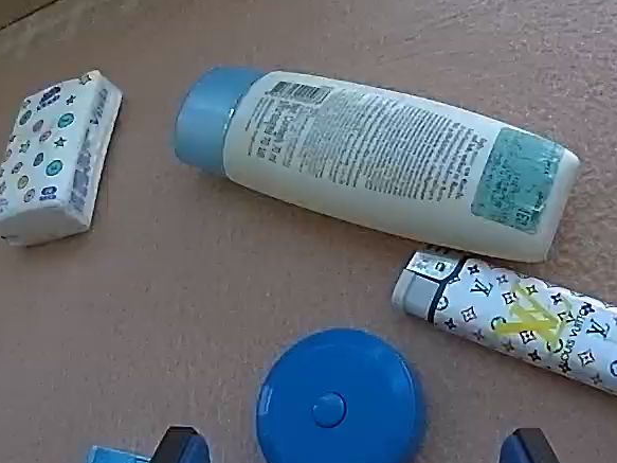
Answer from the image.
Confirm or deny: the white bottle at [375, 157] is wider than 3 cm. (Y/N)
Y.
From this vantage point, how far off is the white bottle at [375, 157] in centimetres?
19.5
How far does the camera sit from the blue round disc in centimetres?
18.0
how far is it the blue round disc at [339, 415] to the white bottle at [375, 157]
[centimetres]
7.7
